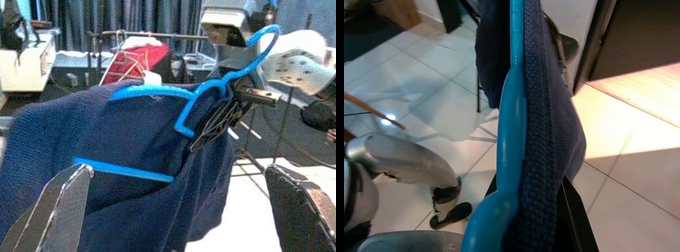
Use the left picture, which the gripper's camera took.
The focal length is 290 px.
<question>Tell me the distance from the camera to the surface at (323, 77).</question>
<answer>33.5 cm</answer>
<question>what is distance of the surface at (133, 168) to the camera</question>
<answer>28.2 cm</answer>
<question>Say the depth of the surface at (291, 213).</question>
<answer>8.9 cm</answer>
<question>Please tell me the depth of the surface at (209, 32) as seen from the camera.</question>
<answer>28.2 cm</answer>
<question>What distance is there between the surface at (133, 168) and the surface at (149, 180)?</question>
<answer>2.8 cm</answer>
